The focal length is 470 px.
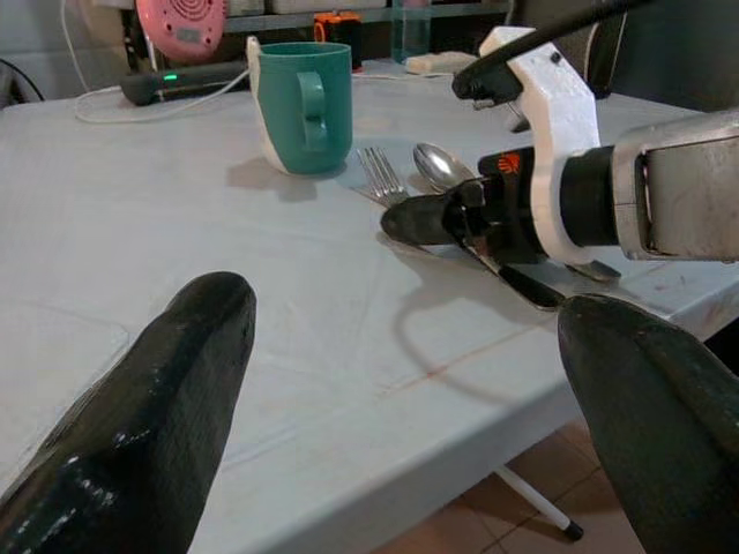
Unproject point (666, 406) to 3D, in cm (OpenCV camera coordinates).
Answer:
(4.2, 1.9, 6.6)

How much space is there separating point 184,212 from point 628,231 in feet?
0.931

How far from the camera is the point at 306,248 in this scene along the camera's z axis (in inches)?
11.42

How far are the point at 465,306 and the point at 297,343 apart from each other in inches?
3.39

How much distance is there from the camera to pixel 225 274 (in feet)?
0.319

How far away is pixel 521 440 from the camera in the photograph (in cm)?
20.1

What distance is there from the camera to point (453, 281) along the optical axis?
0.256 metres

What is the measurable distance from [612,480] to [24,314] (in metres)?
0.276

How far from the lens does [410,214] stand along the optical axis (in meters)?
0.279

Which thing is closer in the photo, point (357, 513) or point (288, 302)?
point (357, 513)

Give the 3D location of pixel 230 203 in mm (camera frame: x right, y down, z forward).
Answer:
(-105, -54, 349)

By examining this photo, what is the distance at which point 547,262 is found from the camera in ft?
0.888

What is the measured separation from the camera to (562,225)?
8.66 inches

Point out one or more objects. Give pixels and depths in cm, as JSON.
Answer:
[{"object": "fork", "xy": [375, 173], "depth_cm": 38.0}]

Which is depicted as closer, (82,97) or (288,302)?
(288,302)

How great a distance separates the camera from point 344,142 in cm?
37.4

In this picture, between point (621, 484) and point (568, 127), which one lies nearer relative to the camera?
point (621, 484)

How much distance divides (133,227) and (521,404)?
274 millimetres
